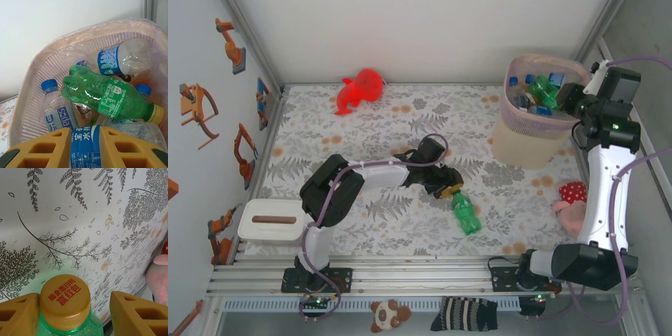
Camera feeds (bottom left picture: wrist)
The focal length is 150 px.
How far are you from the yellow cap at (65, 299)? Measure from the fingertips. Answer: about 16 mm
